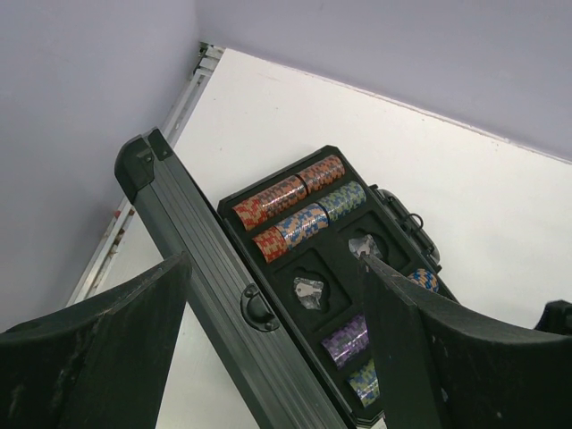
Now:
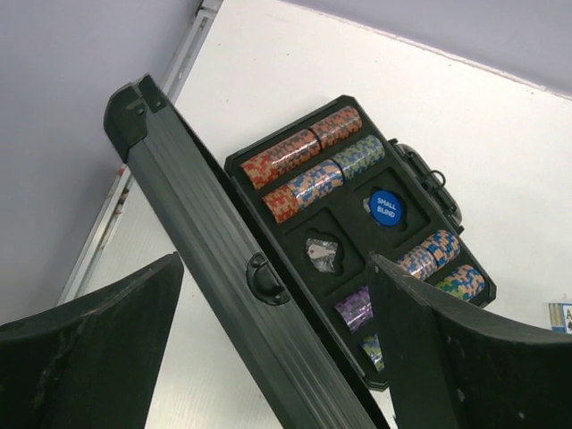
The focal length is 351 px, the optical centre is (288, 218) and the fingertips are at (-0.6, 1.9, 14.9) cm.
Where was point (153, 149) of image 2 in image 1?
[158, 192]
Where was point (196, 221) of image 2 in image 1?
[195, 255]
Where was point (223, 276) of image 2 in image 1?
[219, 305]
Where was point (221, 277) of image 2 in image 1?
[217, 306]
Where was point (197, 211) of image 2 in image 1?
[197, 246]
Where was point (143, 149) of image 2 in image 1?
[150, 192]
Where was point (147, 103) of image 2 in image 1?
[155, 152]
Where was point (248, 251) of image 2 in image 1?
[241, 283]
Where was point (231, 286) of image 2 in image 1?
[227, 314]
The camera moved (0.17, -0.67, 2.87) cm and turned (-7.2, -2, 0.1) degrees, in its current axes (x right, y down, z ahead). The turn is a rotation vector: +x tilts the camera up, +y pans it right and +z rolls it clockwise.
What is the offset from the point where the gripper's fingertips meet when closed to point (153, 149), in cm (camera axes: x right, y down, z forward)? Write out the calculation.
Match in image 1: (158, 192)
Lens distortion: small
Without the rotation = (158, 192) rotated by (7.2, 2, -0.1) degrees = (170, 148)
Shift in x = 170 − 153 = 17 px
Pixels from centre = 170 − 288 = -118 px
Depth = (focal length × move right − pixels from centre × move ahead) / shift = (351 × 0.17 − (-118) × 2.87) / 17 = (59.67 − (-338.66)) / 17 = 398.33 / 17 = 23.4 cm
Right of the camera = (x − centre x) × depth / focal length = (153 − 288) × 23.4 / 351 = -9.0 cm
Down from the camera = (y − centre y) × depth / focal length = (149 − 218) × 23.4 / 351 = -4.6 cm
Offset = (right, down, depth) − fingertips = (-9.0, -4.6, 23.4) − (-0.6, 1.9, 14.9) = (-8.4, -6.5, 8.5) cm
Would the fingertips close on that exact spot? no
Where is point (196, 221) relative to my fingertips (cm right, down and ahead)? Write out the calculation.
Match in image 1: (195, 255)
Lens distortion: small, but the point shifts too little to triangulate reliably
Depth ≈ 21.8 cm
Right of the camera = (x − centre x) × depth / focal length = (196 − 288) × 21.8 / 351 = -5.7 cm
Down from the camera = (y − centre y) × depth / focal length = (221 − 218) × 21.8 / 351 = 0.2 cm
Offset = (right, down, depth) − fingertips = (-5.7, 0.2, 21.8) − (-0.6, 1.9, 14.9) = (-5.1, -1.7, 6.9) cm
Would the fingertips close on that exact spot? no
